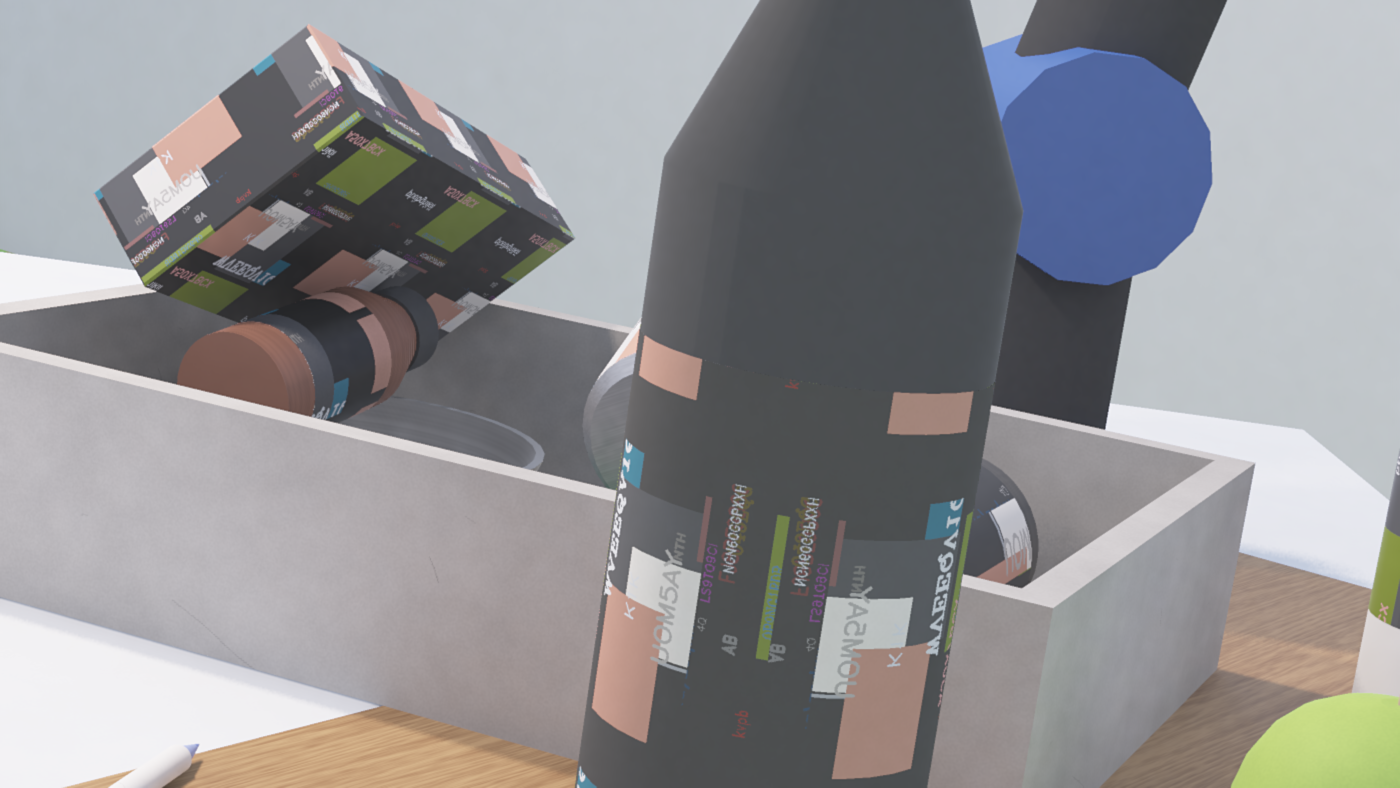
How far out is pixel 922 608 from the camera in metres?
0.547

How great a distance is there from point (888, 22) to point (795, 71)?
21 millimetres

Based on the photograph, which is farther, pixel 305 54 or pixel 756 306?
pixel 305 54

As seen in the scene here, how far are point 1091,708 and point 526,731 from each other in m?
0.159

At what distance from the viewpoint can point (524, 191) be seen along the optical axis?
0.960 m

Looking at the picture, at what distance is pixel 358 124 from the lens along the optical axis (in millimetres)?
829

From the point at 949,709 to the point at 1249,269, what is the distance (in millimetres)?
2780

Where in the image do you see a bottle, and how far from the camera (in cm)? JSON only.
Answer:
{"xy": [318, 353], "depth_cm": 85.4}

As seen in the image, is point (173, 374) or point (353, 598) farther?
point (173, 374)

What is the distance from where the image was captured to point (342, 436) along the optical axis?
0.759 metres

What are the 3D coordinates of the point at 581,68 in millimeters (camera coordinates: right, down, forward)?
(-185, -507, 4145)

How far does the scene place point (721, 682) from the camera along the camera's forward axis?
21.24 inches

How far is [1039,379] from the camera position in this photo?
3.368 ft

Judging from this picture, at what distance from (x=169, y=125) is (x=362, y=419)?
3.972 meters

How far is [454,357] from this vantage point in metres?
1.024

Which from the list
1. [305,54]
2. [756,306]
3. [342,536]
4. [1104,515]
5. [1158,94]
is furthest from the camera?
[1158,94]

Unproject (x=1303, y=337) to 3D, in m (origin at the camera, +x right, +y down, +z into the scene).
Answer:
(0.759, -0.071, 3.347)

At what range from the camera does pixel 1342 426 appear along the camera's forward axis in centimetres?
331.7
